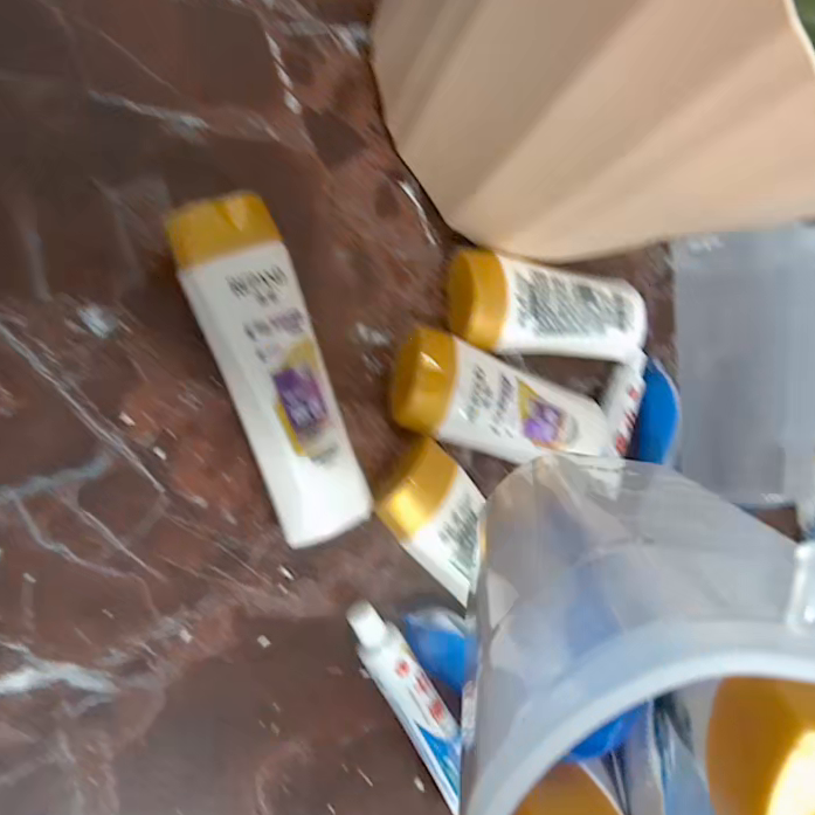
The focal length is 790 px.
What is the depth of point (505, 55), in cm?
27.4
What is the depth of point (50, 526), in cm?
25.8
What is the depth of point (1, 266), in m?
0.253
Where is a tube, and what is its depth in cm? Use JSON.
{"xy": [240, 282], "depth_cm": 27.7}
